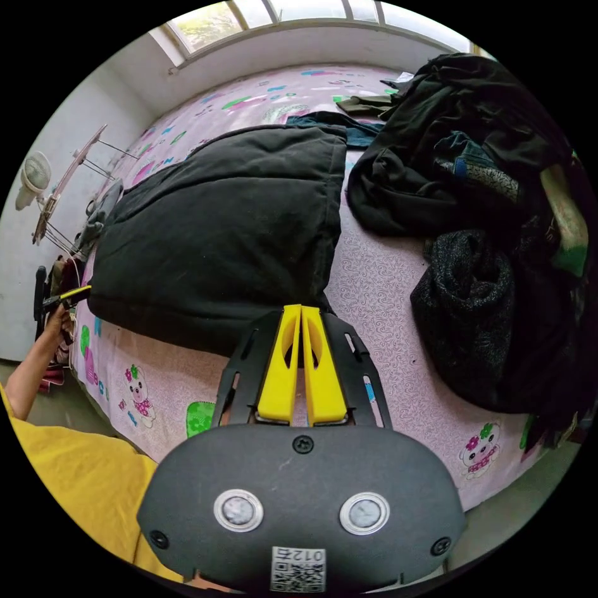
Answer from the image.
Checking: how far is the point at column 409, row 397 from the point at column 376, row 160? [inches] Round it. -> ~15 inches.
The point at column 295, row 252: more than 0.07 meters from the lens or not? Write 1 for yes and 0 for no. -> 1
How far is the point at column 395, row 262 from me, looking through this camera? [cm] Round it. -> ~24 centimeters.
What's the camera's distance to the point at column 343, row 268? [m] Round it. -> ~0.25 meters.
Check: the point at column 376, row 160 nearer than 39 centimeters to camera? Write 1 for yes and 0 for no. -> 1
